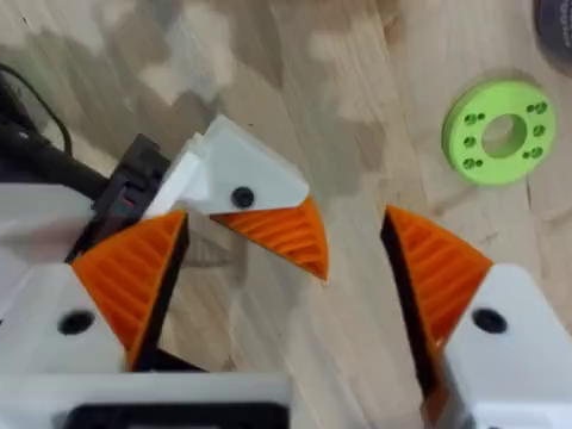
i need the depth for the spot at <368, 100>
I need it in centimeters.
about 35.4 cm
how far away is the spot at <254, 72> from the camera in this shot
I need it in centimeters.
about 33.9 cm
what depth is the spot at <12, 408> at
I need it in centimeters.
about 9.5 cm
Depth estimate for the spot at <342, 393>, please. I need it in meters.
about 0.493 m
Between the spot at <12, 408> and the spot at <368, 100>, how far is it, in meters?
about 0.319 m
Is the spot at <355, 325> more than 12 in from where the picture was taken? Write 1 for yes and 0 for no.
1
